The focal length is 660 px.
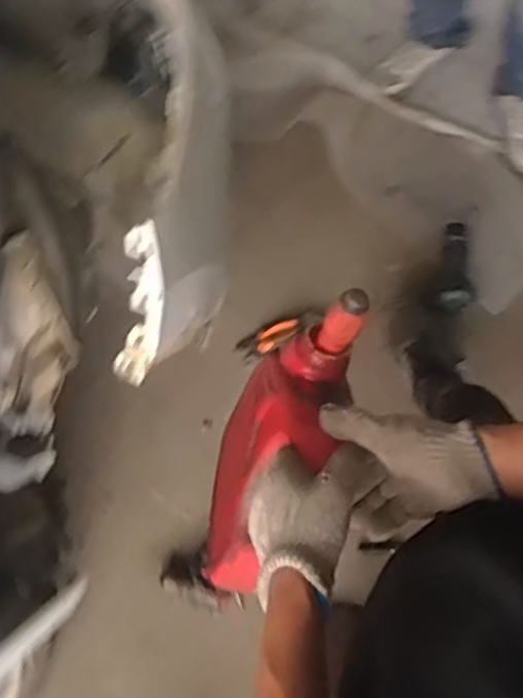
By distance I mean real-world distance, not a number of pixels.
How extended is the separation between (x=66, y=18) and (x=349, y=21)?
755 millimetres

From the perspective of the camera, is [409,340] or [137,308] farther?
[409,340]

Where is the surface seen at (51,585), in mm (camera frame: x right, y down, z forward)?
(-306, 342, 996)

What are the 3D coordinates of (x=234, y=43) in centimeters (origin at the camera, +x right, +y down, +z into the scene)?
(-6.5, -73.4, 151.8)

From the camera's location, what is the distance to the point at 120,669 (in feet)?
4.29

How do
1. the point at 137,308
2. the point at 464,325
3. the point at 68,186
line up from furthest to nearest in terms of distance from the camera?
1. the point at 464,325
2. the point at 68,186
3. the point at 137,308

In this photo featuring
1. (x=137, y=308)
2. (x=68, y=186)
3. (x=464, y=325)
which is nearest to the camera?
(x=137, y=308)

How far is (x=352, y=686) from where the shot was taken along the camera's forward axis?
57.8 cm

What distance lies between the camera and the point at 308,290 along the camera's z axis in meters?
1.48

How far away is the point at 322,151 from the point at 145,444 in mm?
766

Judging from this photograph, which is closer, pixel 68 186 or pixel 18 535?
pixel 18 535

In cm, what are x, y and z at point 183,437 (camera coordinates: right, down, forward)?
(-16.7, 18.4, 142.2)

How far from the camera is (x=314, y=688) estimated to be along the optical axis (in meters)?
0.46

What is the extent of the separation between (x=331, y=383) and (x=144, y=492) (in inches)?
33.49

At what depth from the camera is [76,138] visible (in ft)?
4.25

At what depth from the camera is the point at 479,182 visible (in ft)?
5.03

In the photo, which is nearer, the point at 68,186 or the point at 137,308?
the point at 137,308

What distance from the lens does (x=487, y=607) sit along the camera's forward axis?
41.5cm

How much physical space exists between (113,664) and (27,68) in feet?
3.96

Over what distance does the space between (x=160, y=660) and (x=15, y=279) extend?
35.56 inches

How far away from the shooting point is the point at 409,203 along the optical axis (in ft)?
5.02

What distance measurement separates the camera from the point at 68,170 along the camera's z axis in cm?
131.3

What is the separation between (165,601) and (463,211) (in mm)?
1063
